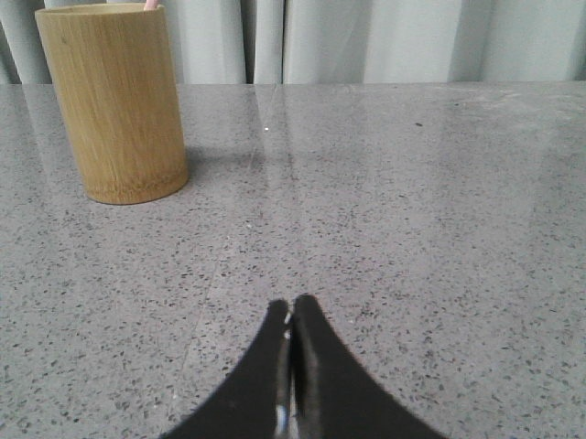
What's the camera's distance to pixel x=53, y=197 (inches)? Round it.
Pixel x=53, y=197 has a depth from the camera of 13 inches.

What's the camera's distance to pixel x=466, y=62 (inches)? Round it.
Pixel x=466, y=62 has a depth from the camera of 26 inches.

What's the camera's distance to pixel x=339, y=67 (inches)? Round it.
Pixel x=339, y=67 has a depth from the camera of 26 inches.

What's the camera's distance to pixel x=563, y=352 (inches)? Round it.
Pixel x=563, y=352 has a depth from the camera of 8 inches.

